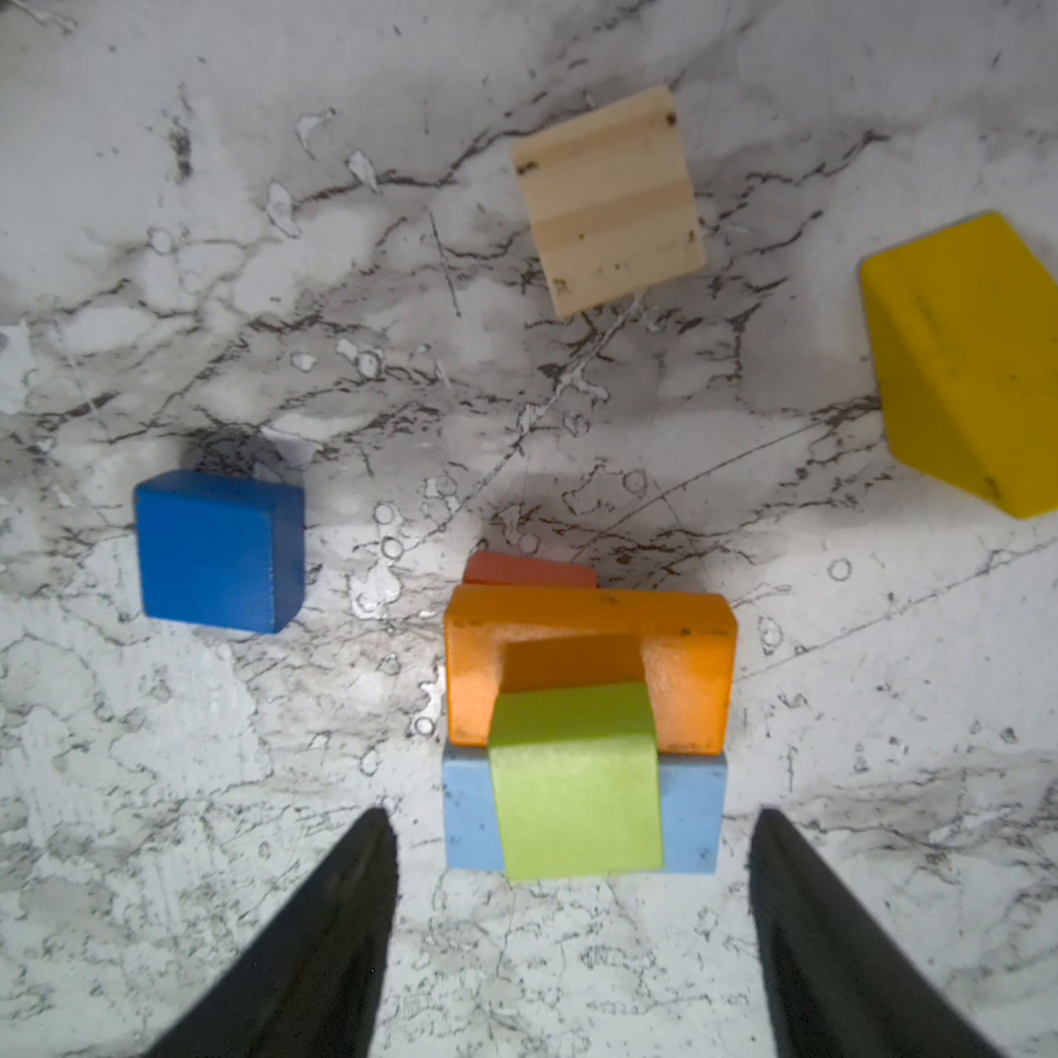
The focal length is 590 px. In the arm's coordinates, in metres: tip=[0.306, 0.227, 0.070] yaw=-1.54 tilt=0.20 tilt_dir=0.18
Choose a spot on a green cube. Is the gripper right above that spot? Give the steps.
Green cube: pixel (575, 787)
Spot straight below the gripper: (572, 786)
Gap right in the image ≈ 0.000 m
Gap up in the image ≈ 0.000 m
Image right, in the arm's axes = (cos(yaw), sin(yaw)) = (cos(-1.54), sin(-1.54)) = (0.031, -1.000)
Image up, in the arm's axes = (-sin(yaw), cos(yaw)) = (1.000, 0.031)
Move = gap right * image right + gap up * image up = 0.000 * (0.031, -1.000) + 0.000 * (1.000, 0.031) = (0.000, 0.000) m
Goal = tip + move = (0.306, 0.227) + (0.000, 0.000) = (0.306, 0.227) m
Distance to move = sqrt(0.000^2 + 0.000^2) = 0.000 m
Lined up (within 0.02 m)? 0.000 < 0.02, so yes
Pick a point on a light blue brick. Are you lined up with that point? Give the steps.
Light blue brick: pixel (694, 816)
Spot straight below the gripper: (572, 786)
Gap right in the image ≈ 0.025 m
Gap up in the image ≈ -0.020 m
Image right, in the arm's axes = (cos(yaw), sin(yaw)) = (cos(-1.54), sin(-1.54)) = (0.031, -1.000)
Image up, in the arm's axes = (-sin(yaw), cos(yaw)) = (1.000, 0.031)
Move = gap right * image right + gap up * image up = 0.025 * (0.031, -1.000) + (-0.020) * (1.000, 0.031) = (-0.019, -0.026) m
Goal = tip + move = (0.306, 0.227) + (-0.019, -0.026) = (0.287, 0.201) m
Distance to move = sqrt((-0.019)^2 + (-0.026)^2) = 0.032 m
Lined up (within 0.02 m)? 0.032 >= 0.02, so no
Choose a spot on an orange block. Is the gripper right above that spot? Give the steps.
Orange block: pixel (689, 659)
Spot straight below the gripper: (572, 786)
Gap right in the image ≈ 0.023 m
Gap up in the image ≈ 0.016 m
Image right, in the arm's axes = (cos(yaw), sin(yaw)) = (cos(-1.54), sin(-1.54)) = (0.031, -1.000)
Image up, in the arm's axes = (-sin(yaw), cos(yaw)) = (1.000, 0.031)
Move = gap right * image right + gap up * image up = 0.023 * (0.031, -1.000) + 0.016 * (1.000, 0.031) = (0.017, -0.023) m
Goal = tip + move = (0.306, 0.227) + (0.017, -0.023) = (0.323, 0.204) m
Distance to move = sqrt(0.017^2 + (-0.023)^2) = 0.029 m
Lined up (within 0.02 m)? 0.029 >= 0.02, so no
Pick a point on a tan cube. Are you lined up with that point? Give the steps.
Tan cube: pixel (606, 202)
Spot straight below the gripper: (572, 786)
Gap right in the image ≈ 0.006 m
Gap up in the image ≈ 0.096 m
Image right, in the arm's axes = (cos(yaw), sin(yaw)) = (cos(-1.54), sin(-1.54)) = (0.031, -1.000)
Image up, in the arm's axes = (-sin(yaw), cos(yaw)) = (1.000, 0.031)
Move = gap right * image right + gap up * image up = 0.006 * (0.031, -1.000) + 0.096 * (1.000, 0.031) = (0.096, -0.003) m
Goal = tip + move = (0.306, 0.227) + (0.096, -0.003) = (0.402, 0.224) m
Distance to move = sqrt(0.096^2 + (-0.003)^2) = 0.096 m
Lined up (within 0.02 m)? 0.096 >= 0.02, so no
